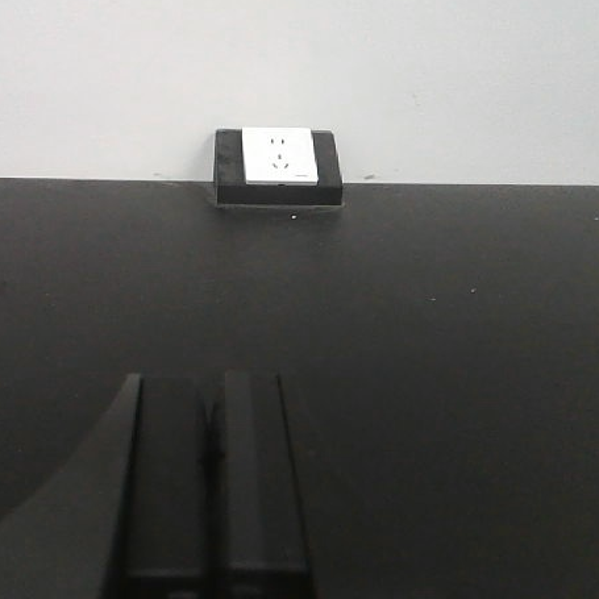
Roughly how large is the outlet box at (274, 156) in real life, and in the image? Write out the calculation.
Real span ≈ 8.3 cm
Opposite edges: (244, 156), (313, 156)
Span in pixels = 313 - 244 = 69 px
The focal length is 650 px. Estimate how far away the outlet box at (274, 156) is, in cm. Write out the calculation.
Depth = focal length × real span / span in pixels = 650 × 8.3 / 69 = 78.2 cm
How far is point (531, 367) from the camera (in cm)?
45.6
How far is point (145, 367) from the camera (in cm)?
44.1
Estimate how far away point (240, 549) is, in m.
0.078
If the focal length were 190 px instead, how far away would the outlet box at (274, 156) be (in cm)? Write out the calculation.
Depth = focal length × real span / span in pixels = 190 × 8.3 / 69 = 22.9 cm
